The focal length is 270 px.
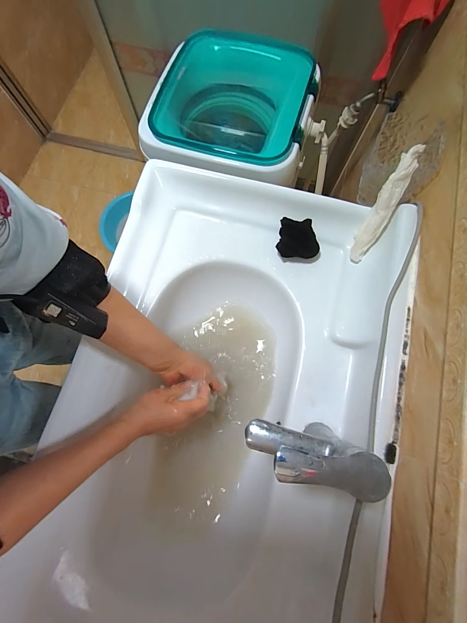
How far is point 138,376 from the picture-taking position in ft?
1.539

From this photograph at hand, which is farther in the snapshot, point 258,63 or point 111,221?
point 111,221

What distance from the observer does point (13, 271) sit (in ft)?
0.893

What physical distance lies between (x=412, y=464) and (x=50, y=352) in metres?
0.715

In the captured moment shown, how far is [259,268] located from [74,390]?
367 millimetres

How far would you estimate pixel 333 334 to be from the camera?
0.479m

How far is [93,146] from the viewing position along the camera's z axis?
147.7cm

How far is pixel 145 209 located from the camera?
508 millimetres

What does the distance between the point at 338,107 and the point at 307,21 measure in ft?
1.229

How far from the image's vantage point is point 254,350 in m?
0.547

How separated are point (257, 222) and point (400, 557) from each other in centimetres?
51.1

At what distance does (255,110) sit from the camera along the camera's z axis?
80.9cm

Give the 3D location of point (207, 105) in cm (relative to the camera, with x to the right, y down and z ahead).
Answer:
(-7.7, -62.0, 82.5)

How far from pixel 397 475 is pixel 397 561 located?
85mm

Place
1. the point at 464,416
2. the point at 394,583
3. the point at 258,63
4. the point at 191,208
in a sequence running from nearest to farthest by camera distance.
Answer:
the point at 464,416, the point at 394,583, the point at 191,208, the point at 258,63

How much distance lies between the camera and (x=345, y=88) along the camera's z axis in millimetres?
965

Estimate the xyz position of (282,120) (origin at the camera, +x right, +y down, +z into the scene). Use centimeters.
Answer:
(14.2, -55.5, 79.9)

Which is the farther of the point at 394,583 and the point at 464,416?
the point at 394,583

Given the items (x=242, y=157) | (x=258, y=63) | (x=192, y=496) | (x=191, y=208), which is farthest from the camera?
(x=258, y=63)

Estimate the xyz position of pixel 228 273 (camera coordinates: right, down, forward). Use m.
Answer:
(-0.009, -0.073, 0.527)

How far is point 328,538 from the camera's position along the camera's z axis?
37.5 centimetres

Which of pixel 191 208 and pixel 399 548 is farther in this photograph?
pixel 191 208

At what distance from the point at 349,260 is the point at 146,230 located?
1.227 ft
